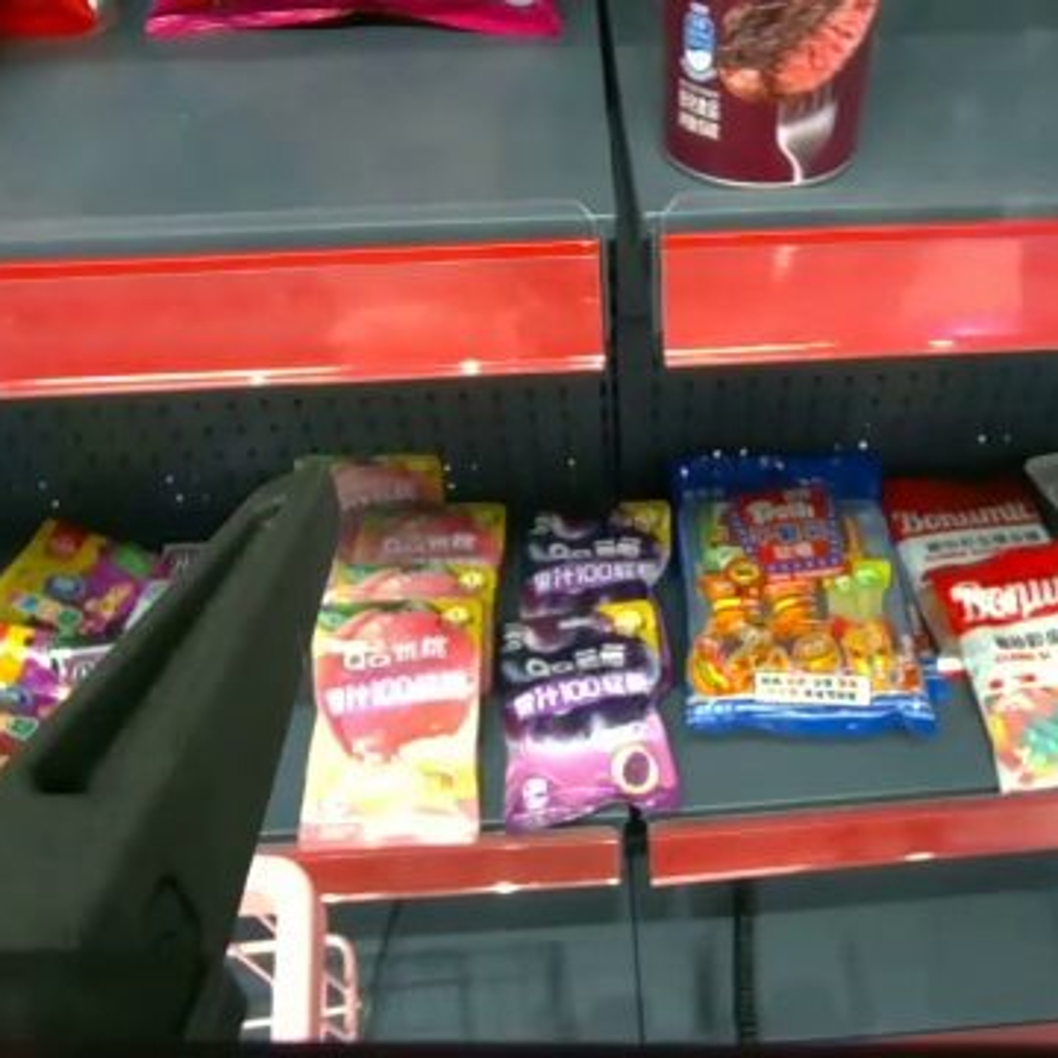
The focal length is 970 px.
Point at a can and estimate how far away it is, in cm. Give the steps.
Position in the image: (768, 57)
Opposite edges: (665, 94), (862, 94)
Size in pixels = 862 - 665 = 197 px
True size ≈ 6.5 cm
Distance from the camera = focal length × true size / size in pixels = 970 × 6.5 / 197 = 32.0 cm
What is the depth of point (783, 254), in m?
0.32
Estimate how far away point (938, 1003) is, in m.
0.83
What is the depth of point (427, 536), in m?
0.74
